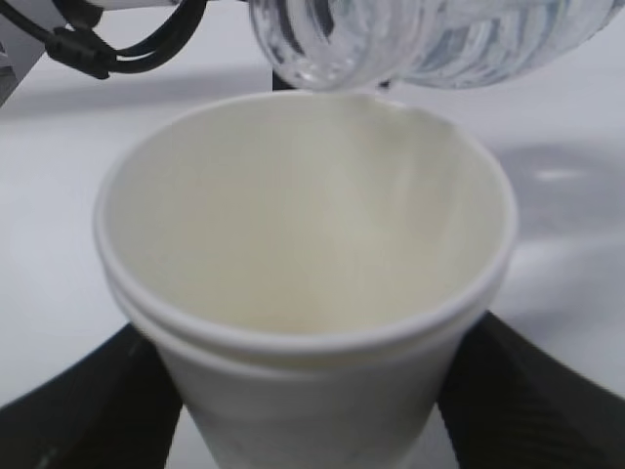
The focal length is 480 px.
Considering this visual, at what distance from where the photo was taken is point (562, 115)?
0.312 metres

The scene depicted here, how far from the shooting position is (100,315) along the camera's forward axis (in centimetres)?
19.7

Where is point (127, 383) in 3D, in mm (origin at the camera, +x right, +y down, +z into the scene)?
(-30, 27, 78)

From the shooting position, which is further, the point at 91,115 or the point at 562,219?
the point at 91,115

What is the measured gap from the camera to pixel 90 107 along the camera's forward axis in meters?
0.352

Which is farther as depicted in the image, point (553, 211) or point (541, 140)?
point (541, 140)

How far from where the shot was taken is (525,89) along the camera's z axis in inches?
13.57

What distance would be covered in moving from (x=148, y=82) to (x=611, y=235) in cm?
33.3

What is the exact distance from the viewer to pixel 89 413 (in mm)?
68

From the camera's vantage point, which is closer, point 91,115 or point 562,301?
point 562,301

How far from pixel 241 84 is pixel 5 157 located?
0.167 m

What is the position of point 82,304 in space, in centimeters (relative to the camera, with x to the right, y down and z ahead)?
(-9.7, 3.7, 20.1)

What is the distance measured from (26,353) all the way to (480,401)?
0.552ft

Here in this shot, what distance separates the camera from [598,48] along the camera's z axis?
0.399 meters

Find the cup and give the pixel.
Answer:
[304,243]

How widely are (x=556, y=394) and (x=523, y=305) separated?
130 millimetres

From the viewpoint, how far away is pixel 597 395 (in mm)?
70

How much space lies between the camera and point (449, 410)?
0.339ft
